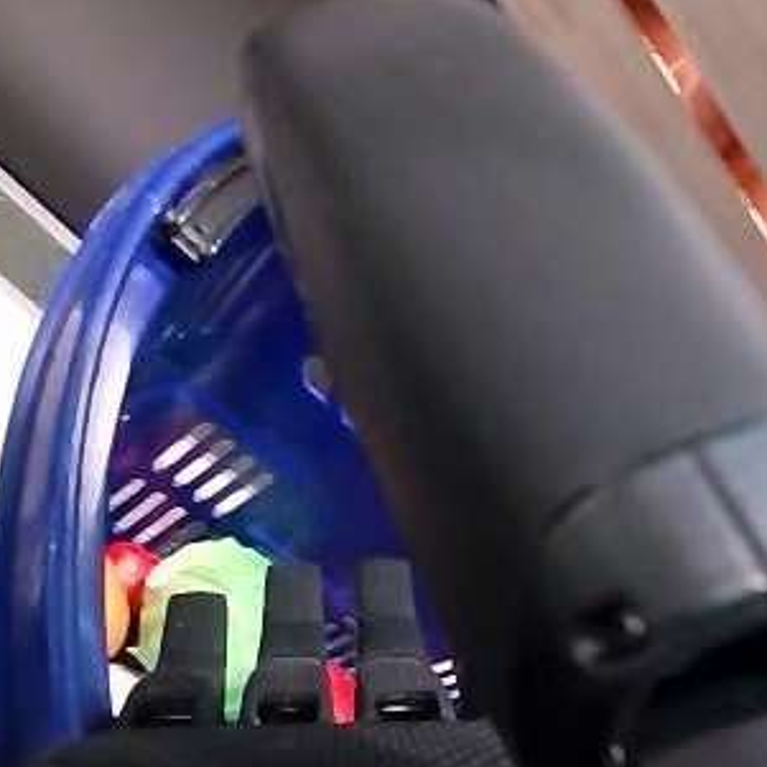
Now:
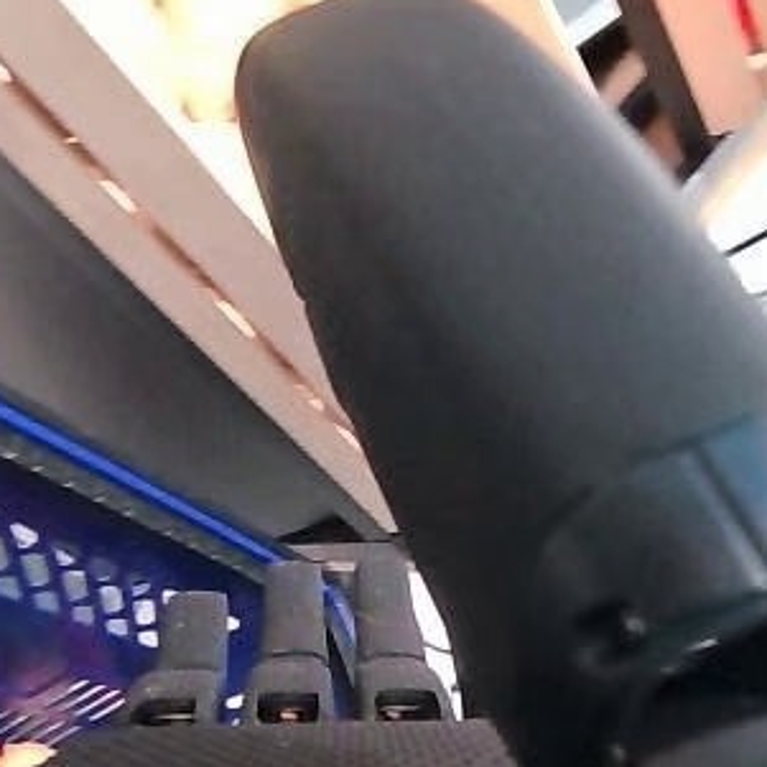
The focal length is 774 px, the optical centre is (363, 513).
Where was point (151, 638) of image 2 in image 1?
hidden
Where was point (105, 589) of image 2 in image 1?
hidden
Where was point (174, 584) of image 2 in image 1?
hidden
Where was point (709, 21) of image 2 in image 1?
out of view
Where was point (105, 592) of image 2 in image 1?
hidden
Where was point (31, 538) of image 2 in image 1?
hidden
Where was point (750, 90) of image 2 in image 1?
out of view
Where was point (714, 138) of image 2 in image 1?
out of view
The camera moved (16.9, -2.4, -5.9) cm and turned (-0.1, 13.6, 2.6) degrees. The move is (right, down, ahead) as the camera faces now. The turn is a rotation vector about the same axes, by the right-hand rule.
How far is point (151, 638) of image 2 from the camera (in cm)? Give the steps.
In image 1: hidden, so can't triangulate
Depth by eye ≈ 54.0 cm
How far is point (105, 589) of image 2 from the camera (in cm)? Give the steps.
In image 1: hidden, so can't triangulate
Depth by eye ≈ 49.1 cm
